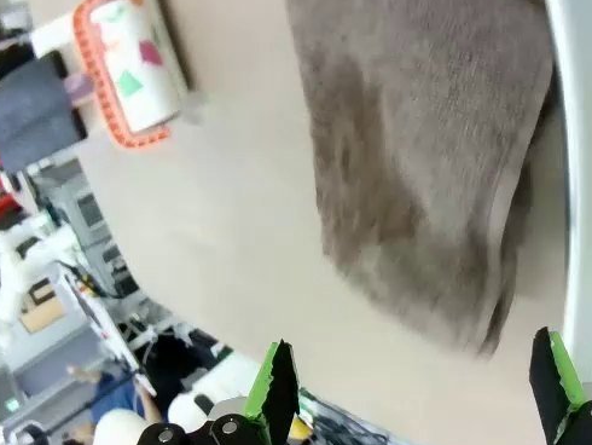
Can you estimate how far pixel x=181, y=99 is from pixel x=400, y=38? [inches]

I get 8.9 in.

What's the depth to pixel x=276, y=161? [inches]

Close to 12.0 in.

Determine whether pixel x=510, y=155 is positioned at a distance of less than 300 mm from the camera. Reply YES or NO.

YES

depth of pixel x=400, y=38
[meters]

Close to 0.179 m.

